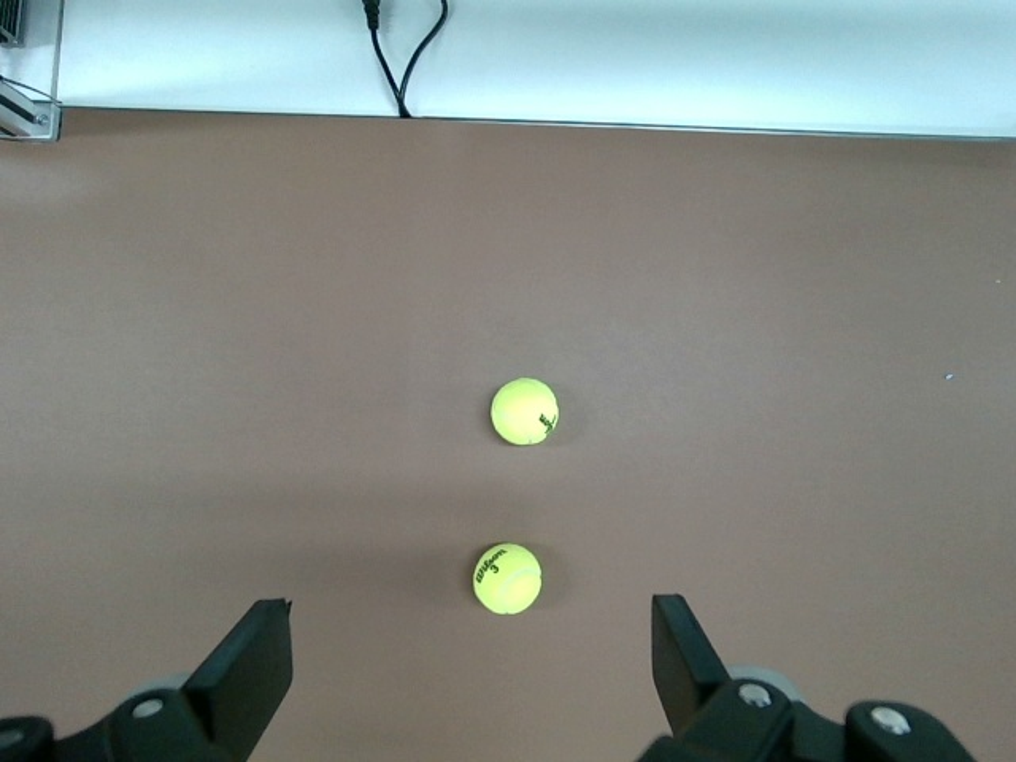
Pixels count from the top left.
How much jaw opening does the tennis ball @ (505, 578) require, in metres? ~0.065 metres
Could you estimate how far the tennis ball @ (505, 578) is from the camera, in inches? ~23.1 inches
